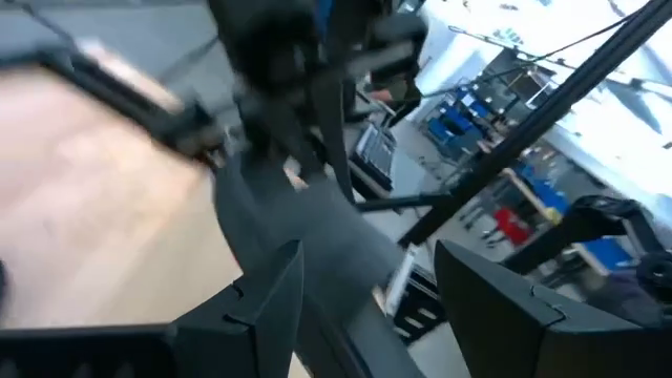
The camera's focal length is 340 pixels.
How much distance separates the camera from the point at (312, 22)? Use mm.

It's roughly 181 mm from the lens.

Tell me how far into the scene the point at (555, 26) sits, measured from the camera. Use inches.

Its depth is about 158.4 in.

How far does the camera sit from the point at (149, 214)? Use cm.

Close to 47.0 cm.

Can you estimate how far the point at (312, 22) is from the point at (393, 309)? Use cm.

They're about 58.8 cm apart.

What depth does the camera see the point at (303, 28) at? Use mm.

185 mm.

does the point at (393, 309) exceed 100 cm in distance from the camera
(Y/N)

N.

